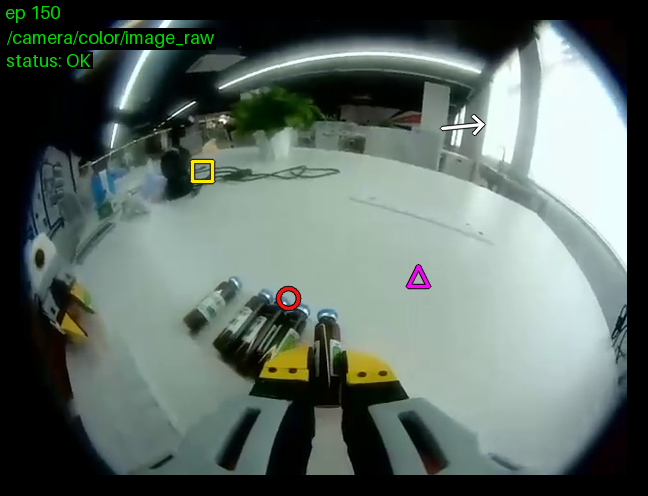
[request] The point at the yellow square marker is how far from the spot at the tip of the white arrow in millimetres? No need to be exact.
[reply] 4286 mm
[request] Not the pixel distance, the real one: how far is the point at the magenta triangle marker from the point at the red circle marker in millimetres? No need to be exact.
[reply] 144 mm
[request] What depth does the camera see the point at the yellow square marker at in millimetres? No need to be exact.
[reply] 628 mm
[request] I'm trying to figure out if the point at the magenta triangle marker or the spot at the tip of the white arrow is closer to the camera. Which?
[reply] The point at the magenta triangle marker
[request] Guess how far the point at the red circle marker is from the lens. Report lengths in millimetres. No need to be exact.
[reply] 182 mm
